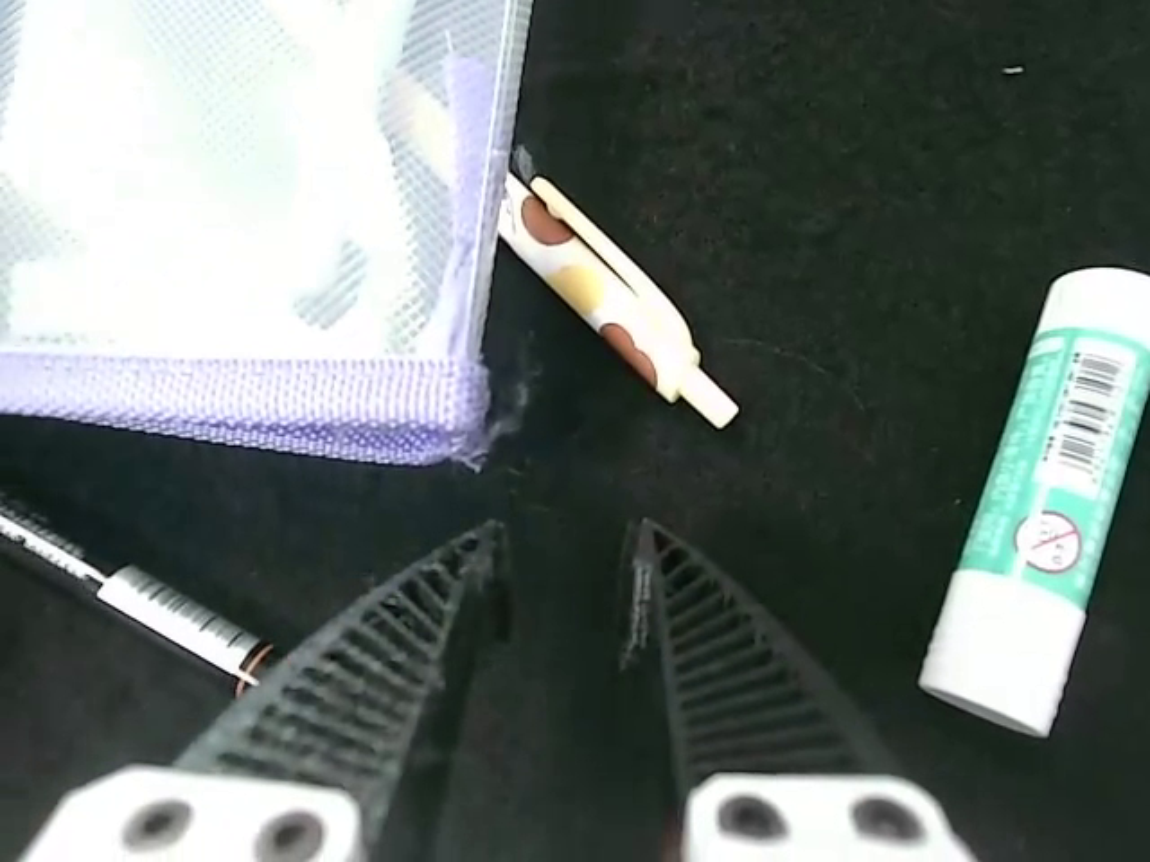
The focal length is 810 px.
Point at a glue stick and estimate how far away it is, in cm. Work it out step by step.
Position in the image: (1034, 505)
Edge pixels: (980, 715), (1128, 270)
Size in the image = sqrt((1128 - 980)**2 + (715 - 270)**2) = 469 px
Real size ~ 8.5 cm
Depth = focal length * real size / size in the image = 810 * 8.5 / 469 = 14.7 cm
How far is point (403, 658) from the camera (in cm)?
10.0
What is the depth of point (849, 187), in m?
0.171
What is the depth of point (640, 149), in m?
0.174
